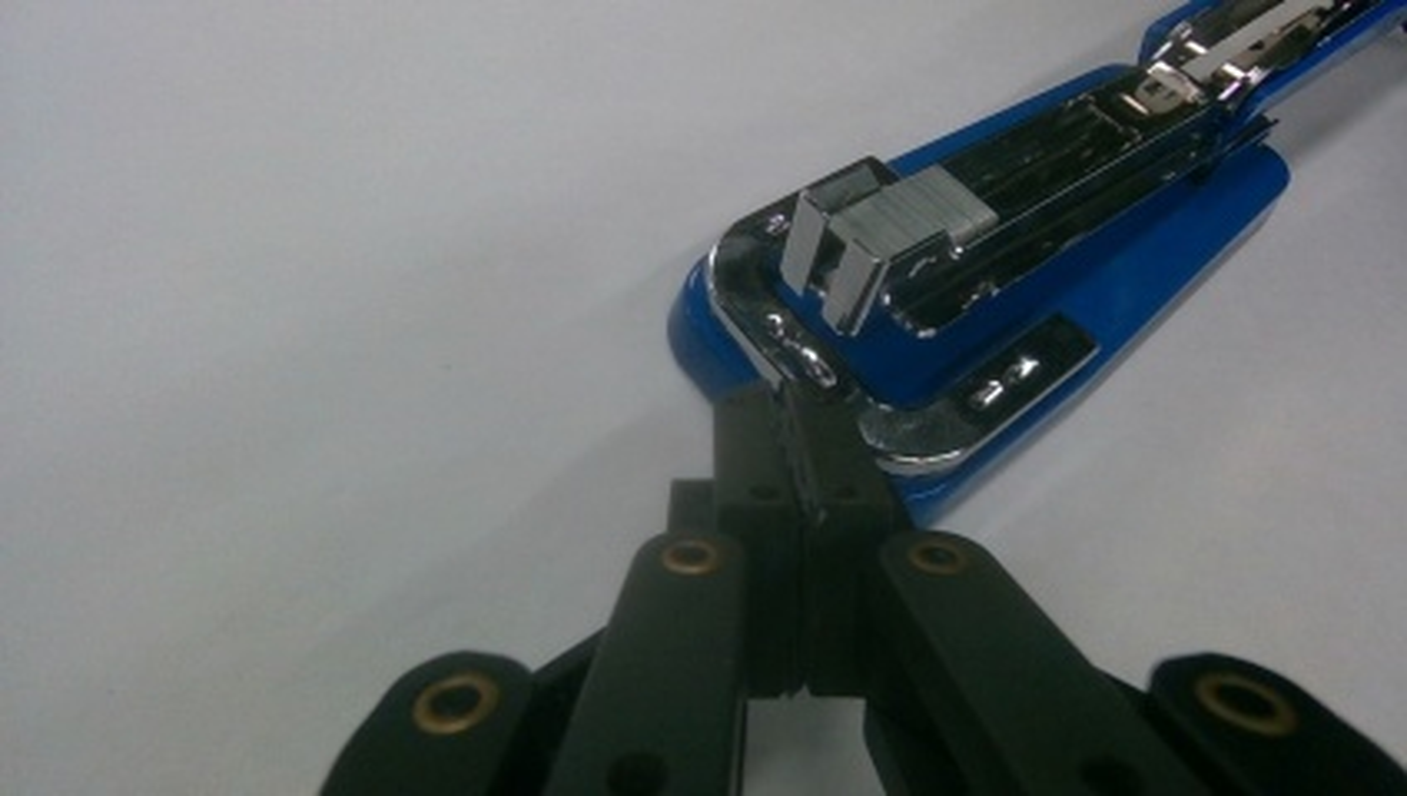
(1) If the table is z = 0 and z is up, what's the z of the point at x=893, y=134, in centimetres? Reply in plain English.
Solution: Relative to the table, the height of the point at x=893, y=134 is 0.0cm.
